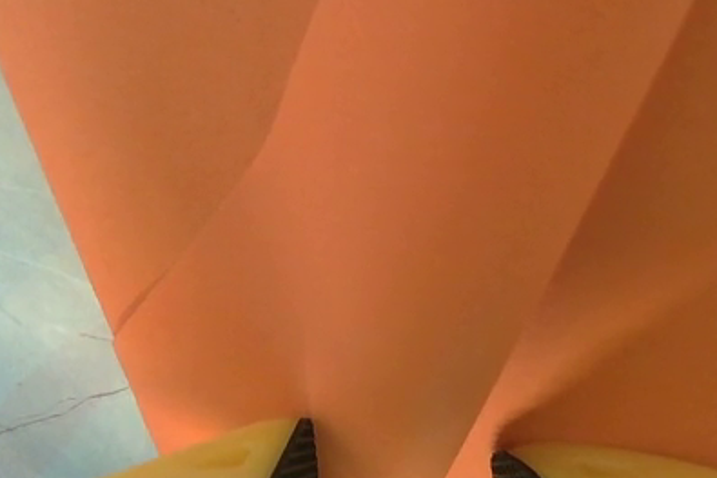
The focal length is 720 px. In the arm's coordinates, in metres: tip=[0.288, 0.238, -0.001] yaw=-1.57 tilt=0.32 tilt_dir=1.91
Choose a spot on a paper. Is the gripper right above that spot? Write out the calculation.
Paper: pixel (329, 122)
Where the gripper would land: (422, 453)
Offset right in the image ~ -0.007 m
Offset up in the image ~ 0.050 m
Image right, in the arm's axes = (cos(yaw), sin(yaw)) = (cos(-1.57), sin(-1.57)) = (0.001, -1.000)
Image up, in the arm's axes = (-sin(yaw), cos(yaw)) = (1.000, 0.001)
Move = offset right * image right + offset up * image up = -0.007 * (0.001, -1.000) + 0.050 * (1.000, 0.001) = (0.050, 0.007) m
Goal = tip + move = (0.288, 0.238) + (0.050, 0.007) = (0.338, 0.245) m
Distance to move = sqrt(0.050**2 + 0.007**2) = 0.050 m
Lined up (within 0.02 m)? 0.050 >= 0.02, so no
